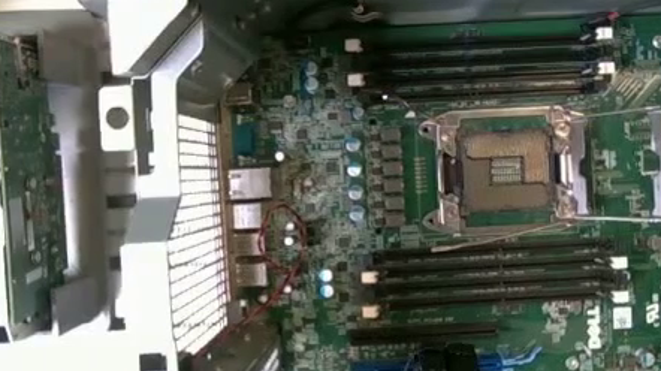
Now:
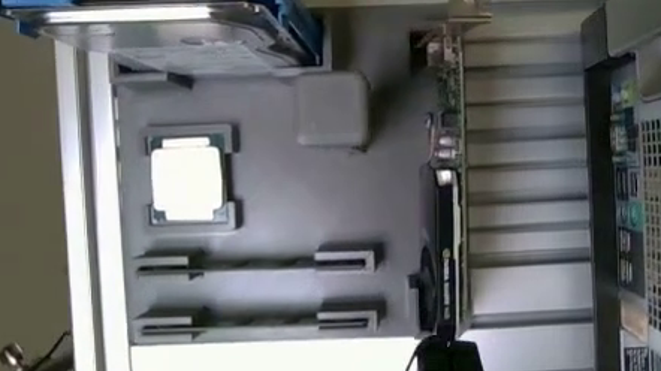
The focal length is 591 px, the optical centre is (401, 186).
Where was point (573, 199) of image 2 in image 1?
hidden
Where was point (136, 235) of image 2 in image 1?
out of view
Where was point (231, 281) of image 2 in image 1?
out of view
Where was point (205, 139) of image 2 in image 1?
out of view
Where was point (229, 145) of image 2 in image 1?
out of view
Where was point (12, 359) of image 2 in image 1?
out of view
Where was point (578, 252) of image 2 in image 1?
hidden
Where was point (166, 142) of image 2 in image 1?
out of view
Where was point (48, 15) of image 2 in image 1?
out of view
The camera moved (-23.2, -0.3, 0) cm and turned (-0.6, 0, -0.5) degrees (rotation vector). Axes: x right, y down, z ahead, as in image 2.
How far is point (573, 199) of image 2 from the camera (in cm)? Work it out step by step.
Match in image 1: hidden, so can't triangulate
Depth by eye ≈ 37.5 cm
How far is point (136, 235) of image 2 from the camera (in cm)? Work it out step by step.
Match in image 1: out of view, so can't triangulate
Depth by eye ≈ 36.8 cm
